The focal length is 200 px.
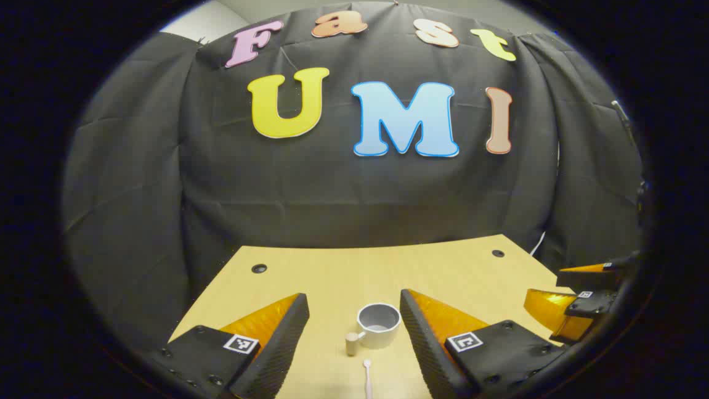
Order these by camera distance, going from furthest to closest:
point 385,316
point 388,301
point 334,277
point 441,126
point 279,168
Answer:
point 279,168 > point 441,126 > point 334,277 > point 388,301 > point 385,316

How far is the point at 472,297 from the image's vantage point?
40.2cm

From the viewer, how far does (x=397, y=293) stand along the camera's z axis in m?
0.47

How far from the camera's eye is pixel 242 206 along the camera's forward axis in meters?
0.82

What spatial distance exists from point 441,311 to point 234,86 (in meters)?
1.04

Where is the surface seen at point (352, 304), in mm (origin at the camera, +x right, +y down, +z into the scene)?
(-3, 302, 437)

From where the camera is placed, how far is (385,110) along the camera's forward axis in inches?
26.49

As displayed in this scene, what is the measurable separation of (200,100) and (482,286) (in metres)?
1.46

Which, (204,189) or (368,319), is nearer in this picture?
(368,319)

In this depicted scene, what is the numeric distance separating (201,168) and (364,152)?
82.1cm

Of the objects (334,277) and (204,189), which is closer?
(334,277)

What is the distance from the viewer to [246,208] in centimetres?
82.5

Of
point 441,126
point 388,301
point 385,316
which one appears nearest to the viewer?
point 385,316

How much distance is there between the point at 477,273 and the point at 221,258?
1.19m

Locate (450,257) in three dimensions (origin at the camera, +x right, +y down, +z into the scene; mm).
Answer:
(352, 236, 630)

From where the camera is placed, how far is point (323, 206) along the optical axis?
0.80 m

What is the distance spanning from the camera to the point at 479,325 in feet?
0.23

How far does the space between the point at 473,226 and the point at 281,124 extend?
0.97m

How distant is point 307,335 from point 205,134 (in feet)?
3.35

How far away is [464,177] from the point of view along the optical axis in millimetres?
726

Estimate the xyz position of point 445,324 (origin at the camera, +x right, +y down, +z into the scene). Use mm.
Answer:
(53, 80, 82)

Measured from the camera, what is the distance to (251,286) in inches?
19.14

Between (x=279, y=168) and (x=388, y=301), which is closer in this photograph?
(x=388, y=301)
